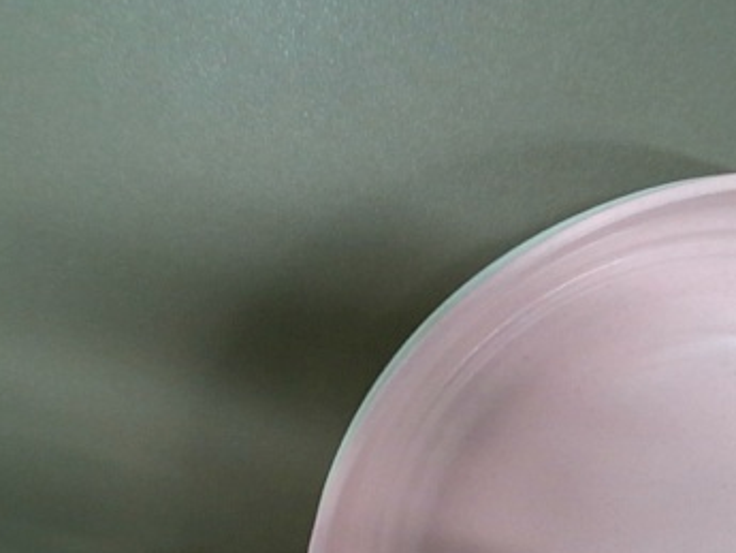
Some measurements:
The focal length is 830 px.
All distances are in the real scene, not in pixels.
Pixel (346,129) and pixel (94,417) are 94 mm apart.
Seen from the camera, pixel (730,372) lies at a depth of 202 mm.
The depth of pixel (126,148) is 193 mm.
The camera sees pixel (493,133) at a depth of 198 mm.
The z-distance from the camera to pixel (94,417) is 202 mm.
